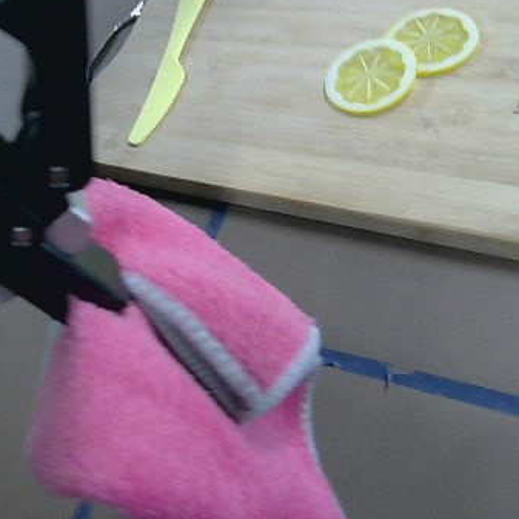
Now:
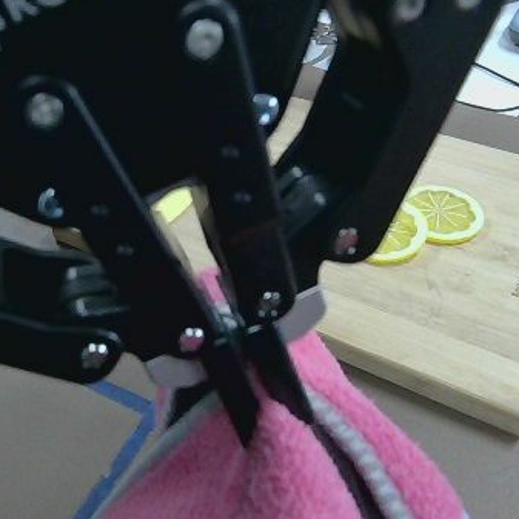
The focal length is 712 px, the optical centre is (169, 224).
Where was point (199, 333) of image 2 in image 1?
moved
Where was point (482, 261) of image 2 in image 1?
[481, 83]
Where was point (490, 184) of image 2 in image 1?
out of view
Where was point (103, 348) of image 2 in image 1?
moved
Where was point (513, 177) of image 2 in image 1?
out of view
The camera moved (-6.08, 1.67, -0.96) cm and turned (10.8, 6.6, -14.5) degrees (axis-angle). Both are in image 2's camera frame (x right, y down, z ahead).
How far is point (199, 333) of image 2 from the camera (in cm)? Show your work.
Same point in image 1: it moved, so can't triangulate
Depth by eye: about 13.2 cm
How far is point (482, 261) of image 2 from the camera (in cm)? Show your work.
Same point in image 1: (481, 83)
Lens distortion: small
Corrected for the turn = (481, 83) rotated by (-10.8, -6.6, 14.5) degrees = (393, 289)
Disparity in x = 393 - 482 = -89 px
Pixels from centre = 393 - 169 = 224 px
Depth = (focal length * move right - pixels from centre * move ahead) / disparity = (712 * (-6.08) - 224 * (-0.96)) / (-89) = (-4328.96 - (-215.04)) / (-89) = -4113.92 / (-89) = 46.2 cm
